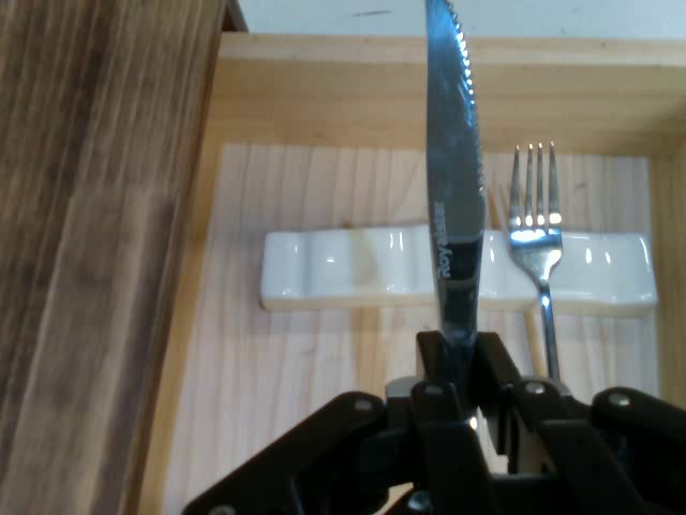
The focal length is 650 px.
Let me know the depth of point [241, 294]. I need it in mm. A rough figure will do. Roughly 389 mm
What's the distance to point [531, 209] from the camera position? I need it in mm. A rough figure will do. Roughly 368 mm
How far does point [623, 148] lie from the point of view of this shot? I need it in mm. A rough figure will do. Roughly 390 mm
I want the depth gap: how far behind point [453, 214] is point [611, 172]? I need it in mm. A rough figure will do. Roughly 241 mm
